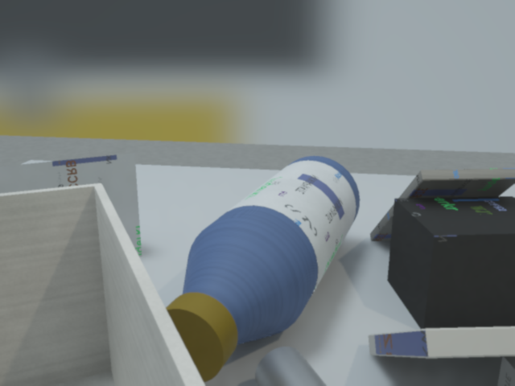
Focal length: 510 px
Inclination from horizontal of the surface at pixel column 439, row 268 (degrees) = 90
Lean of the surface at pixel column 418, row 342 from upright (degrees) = 0
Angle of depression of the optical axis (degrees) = 17
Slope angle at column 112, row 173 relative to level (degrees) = 90
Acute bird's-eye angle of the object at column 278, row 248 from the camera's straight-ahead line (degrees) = 21
